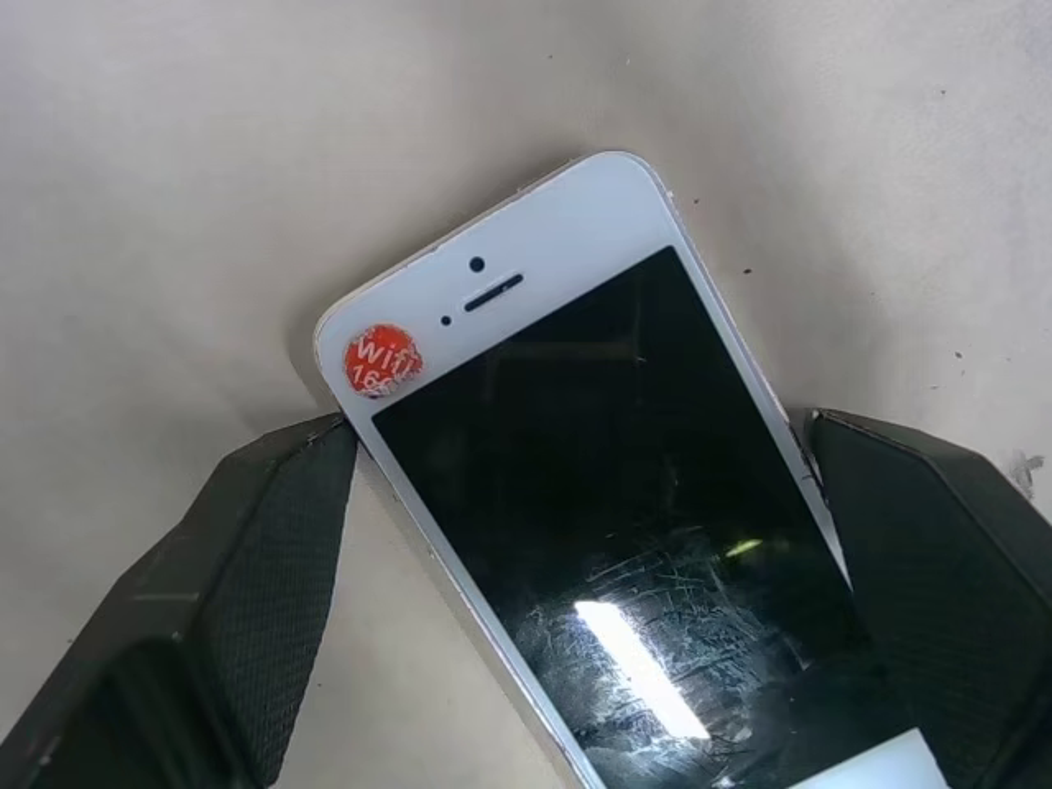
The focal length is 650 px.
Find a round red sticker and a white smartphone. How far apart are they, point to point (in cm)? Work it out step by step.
Round red sticker: at (382, 360), depth ≈ 9.5 cm
White smartphone: at (674, 612), depth ≈ 10.1 cm
Difference in the image plane ≈ 5.9 cm
Depth difference = 10.1 − 9.5 = 0.6 cm
Straight-line distance = √(difference in the image plane² + depth difference²) = √(5.9² + 0.6²) = 5.9 cm
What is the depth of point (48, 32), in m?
0.090
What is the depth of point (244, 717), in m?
0.062
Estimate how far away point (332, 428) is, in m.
0.092
